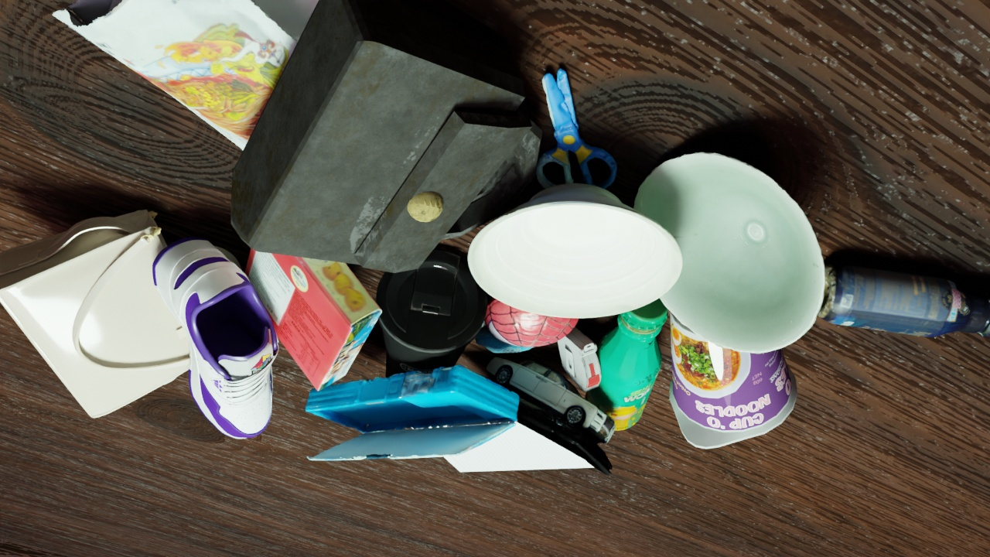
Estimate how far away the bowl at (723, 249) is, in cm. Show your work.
Opposite edges: (730, 157), (730, 349)
True span ≈ 15.4 cm
Apparent span = 349 - 157 = 192 px
Focal length ≈ 710 px
Distance from the camera = focal length × true span / apparent span = 710 × 15.4 / 192 = 56.9 cm
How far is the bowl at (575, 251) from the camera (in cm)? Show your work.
Opposite edges: (468, 251), (681, 267)
True span ≈ 18.2 cm
Apparent span = √((681 - 468)² + (267 - 251)²) = 214 px
Distance from the camera = focal length × true span / apparent span = 710 × 18.2 / 214 = 60.4 cm
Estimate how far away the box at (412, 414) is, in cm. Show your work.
Opposite edges: (311, 457), (510, 427)
True span ≈ 20.6 cm
Apparent span = √((510 - 311)² + (457 - 427)²) = 201 px
Distance from the camera = focal length × true span / apparent span = 710 × 20.6 / 201 = 72.8 cm
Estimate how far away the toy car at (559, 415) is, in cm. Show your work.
Opposite edges: (487, 365), (609, 440)
True span ≈ 16.0 cm
Apparent span = √((609 - 487)² + (440 - 365)²) = 143 px
Distance from the camera = focal length × true span / apparent span = 710 × 16.0 / 143 = 79.4 cm
